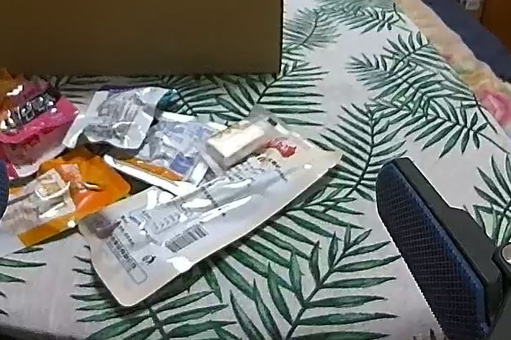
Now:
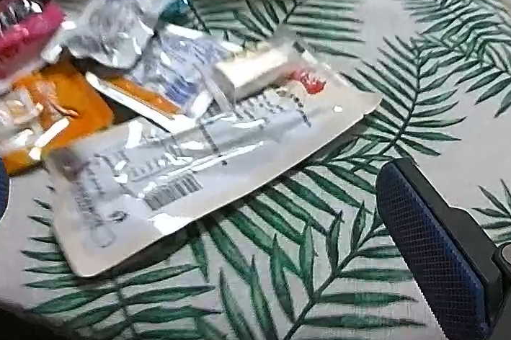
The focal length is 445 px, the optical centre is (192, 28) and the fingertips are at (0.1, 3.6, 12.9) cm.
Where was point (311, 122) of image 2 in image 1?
[287, 178]
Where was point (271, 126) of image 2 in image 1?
[256, 184]
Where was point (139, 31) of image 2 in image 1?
[142, 119]
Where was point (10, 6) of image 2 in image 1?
[28, 102]
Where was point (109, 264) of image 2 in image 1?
[143, 296]
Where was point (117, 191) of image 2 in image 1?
[144, 241]
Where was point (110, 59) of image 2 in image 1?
[121, 142]
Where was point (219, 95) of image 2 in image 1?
[213, 164]
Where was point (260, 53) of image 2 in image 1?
[242, 129]
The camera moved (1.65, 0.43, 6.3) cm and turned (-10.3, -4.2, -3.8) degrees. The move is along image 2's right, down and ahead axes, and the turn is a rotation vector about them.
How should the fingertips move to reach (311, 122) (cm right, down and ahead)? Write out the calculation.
Match in image 1: (287, 178)
Lens distortion: too large to triangulate
Estimated depth ≈ 20.9 cm
Right of the camera ≈ 5.8 cm
Down from the camera ≈ 4.6 cm
Offset = (right, down, depth) - fingertips = (5.8, 4.6, 20.9) - (0.1, 3.6, 12.9) = (5.7, 1.0, 8.0) cm
Between the fingers? no
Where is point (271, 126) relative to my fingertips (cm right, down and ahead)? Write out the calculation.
Match in image 1: (256, 184)
Lens distortion: too large to triangulate
Estimated depth ≈ 20.4 cm
Right of the camera = (x - centre x) · depth / focal length = (271 - 192) · 20.4 / 445 = 3.6 cm
Down from the camera = (y - centre y) · depth / focal length = (126 - 28) · 20.4 / 445 = 4.5 cm
Offset = (right, down, depth) - fingertips = (3.6, 4.5, 20.4) - (0.1, 3.6, 12.9) = (3.5, 0.9, 7.5) cm
Between the fingers? no
